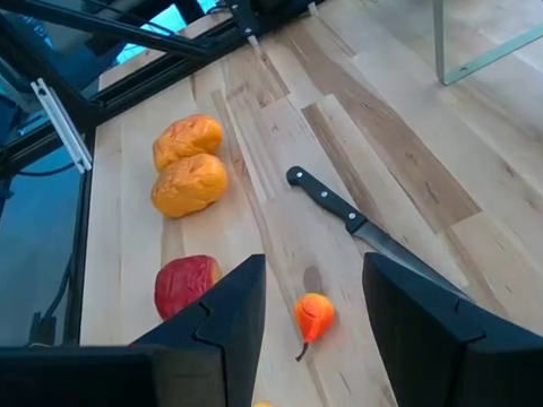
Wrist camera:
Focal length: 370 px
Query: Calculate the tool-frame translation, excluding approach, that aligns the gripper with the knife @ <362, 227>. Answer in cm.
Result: The gripper should go 5.7 cm right and 7.8 cm down.
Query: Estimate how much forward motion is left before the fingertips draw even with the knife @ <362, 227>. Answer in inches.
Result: The knife @ <362, 227> is 8.0 in ahead.
